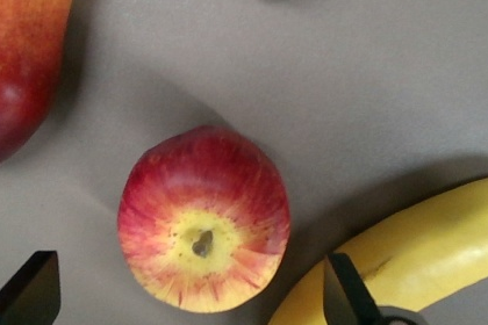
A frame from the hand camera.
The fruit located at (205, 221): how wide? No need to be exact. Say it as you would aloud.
Seven centimetres.
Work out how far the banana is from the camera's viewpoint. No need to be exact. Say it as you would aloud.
Nineteen centimetres.
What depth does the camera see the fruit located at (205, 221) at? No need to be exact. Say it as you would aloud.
Seventeen centimetres.
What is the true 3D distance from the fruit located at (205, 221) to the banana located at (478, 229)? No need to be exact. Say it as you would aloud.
Twelve centimetres.
